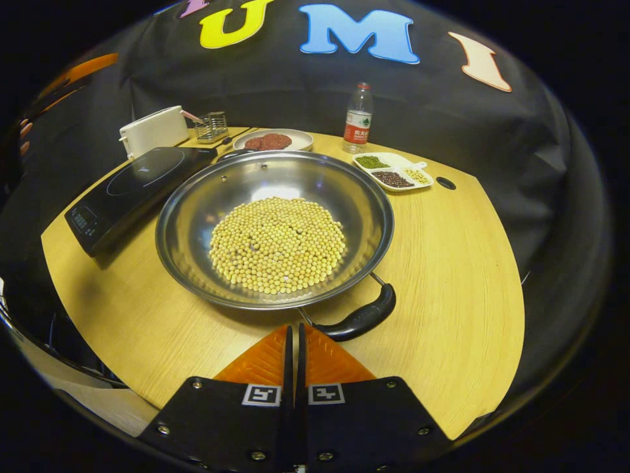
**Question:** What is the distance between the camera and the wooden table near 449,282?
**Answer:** 24.3 cm

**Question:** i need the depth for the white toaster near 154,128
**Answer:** 41.8 cm

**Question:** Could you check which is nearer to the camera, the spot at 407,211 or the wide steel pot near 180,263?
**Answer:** the wide steel pot near 180,263

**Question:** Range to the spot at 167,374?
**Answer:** 13.4 cm

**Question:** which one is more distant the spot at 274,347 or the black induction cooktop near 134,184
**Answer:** the black induction cooktop near 134,184

